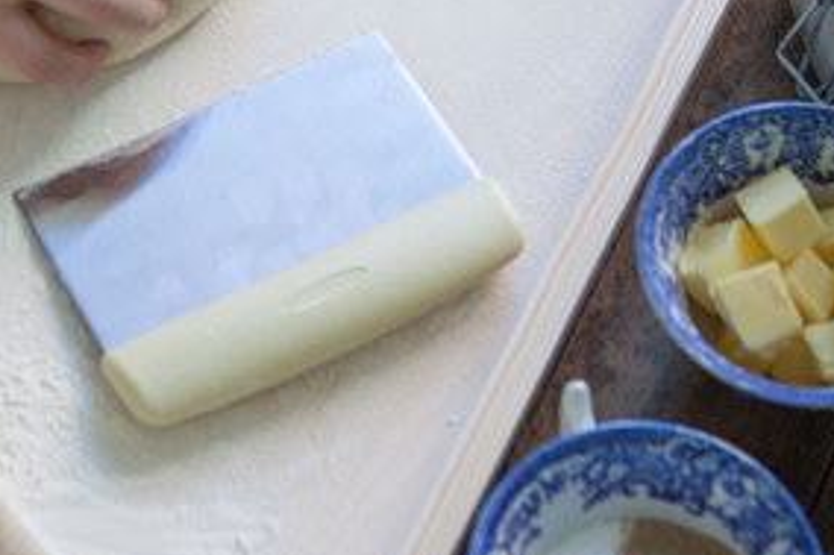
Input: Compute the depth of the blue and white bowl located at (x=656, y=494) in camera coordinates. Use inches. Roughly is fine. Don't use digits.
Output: Thirty inches
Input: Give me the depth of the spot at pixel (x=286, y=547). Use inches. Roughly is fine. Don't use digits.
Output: Thirty inches
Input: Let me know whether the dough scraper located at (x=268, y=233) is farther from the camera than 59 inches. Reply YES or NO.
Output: NO
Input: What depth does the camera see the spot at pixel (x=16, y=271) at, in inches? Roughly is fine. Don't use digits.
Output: Thirty-two inches
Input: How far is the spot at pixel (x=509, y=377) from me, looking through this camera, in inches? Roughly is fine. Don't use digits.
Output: Thirty-one inches
